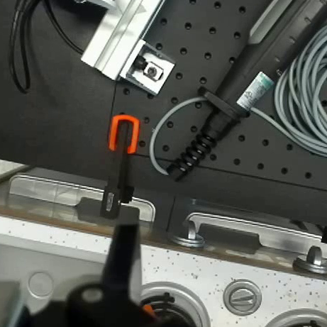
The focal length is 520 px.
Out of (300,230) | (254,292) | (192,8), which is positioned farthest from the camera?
(300,230)

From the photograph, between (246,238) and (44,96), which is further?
(246,238)

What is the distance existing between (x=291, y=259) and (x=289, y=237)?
0.038m

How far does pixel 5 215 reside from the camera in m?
0.743

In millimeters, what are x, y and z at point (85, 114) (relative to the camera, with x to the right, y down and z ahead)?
(-80, -51, 548)

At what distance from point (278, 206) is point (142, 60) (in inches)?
8.13

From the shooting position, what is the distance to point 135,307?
10.4 cm

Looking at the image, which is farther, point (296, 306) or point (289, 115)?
point (296, 306)

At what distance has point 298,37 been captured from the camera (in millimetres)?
486

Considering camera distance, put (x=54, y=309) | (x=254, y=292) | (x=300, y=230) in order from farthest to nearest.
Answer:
(x=300, y=230), (x=254, y=292), (x=54, y=309)

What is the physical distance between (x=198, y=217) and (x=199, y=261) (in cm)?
8.7

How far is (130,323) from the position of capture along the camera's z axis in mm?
96

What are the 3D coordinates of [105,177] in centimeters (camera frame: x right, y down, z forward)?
(-6.0, 1.5, 55.8)

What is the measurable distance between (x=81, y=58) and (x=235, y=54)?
152 millimetres

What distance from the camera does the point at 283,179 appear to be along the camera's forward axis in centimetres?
53.9

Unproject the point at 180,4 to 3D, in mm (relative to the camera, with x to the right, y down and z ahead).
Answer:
(17, -156, 519)

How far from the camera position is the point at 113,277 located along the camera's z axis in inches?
4.85

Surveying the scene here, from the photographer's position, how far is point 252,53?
498 mm

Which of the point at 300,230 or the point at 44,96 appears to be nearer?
the point at 44,96

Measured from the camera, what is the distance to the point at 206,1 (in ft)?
1.691

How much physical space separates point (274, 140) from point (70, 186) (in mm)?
390

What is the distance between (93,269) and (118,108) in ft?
1.076

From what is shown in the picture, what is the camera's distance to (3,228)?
2.413ft
